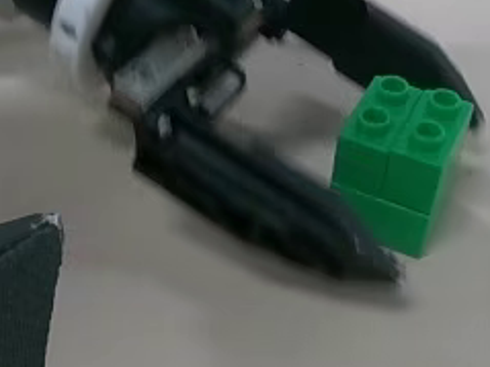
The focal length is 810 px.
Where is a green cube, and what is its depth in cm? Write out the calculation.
Pixel: (402, 162)
Edges: (336, 143), (449, 179)
Size in the image = √((449 − 336)² + (179 − 143)²) = 119 px
Actual size ≈ 3.2 cm
Distance from the camera = focal length × actual size / size in the image = 810 × 3.2 / 119 = 21.8 cm
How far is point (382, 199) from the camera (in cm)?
22.7
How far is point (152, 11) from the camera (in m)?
0.22
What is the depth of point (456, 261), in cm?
23.0
